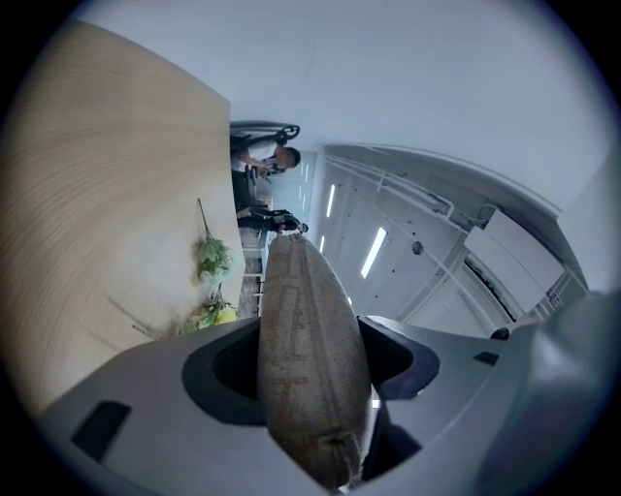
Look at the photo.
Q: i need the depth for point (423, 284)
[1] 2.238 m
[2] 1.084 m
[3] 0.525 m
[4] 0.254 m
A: 1
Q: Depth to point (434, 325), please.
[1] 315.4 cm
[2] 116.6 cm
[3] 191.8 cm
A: 3
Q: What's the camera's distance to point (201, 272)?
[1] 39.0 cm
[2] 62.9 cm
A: 1
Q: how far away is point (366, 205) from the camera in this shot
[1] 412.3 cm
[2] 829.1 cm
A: 1
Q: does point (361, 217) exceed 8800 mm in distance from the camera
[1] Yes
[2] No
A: 2
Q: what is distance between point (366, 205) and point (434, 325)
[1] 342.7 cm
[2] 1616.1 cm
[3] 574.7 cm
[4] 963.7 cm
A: 1
